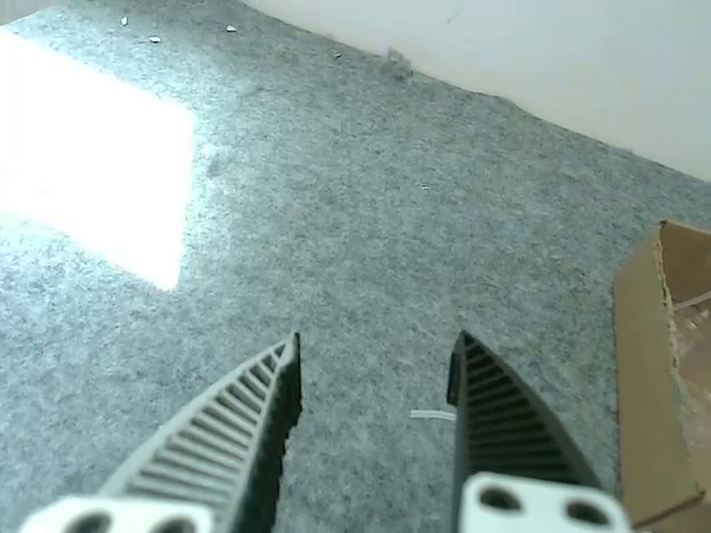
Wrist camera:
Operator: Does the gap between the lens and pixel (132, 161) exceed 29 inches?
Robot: No
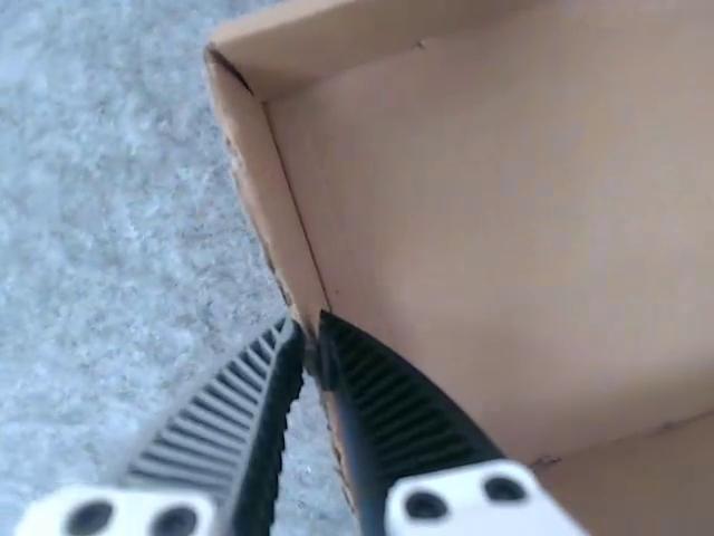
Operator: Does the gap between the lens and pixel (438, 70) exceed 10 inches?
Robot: No
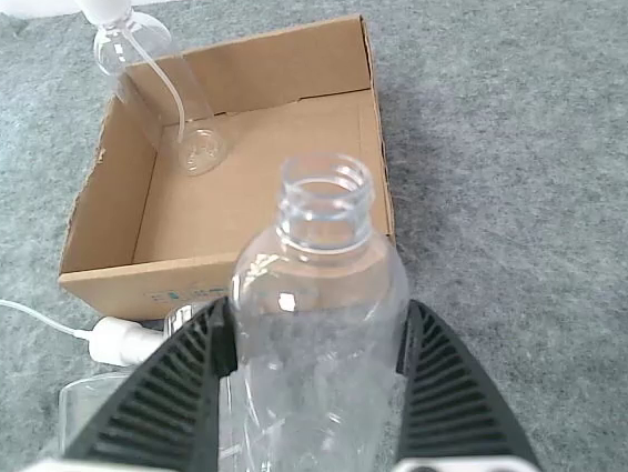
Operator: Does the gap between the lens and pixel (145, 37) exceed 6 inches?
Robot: Yes
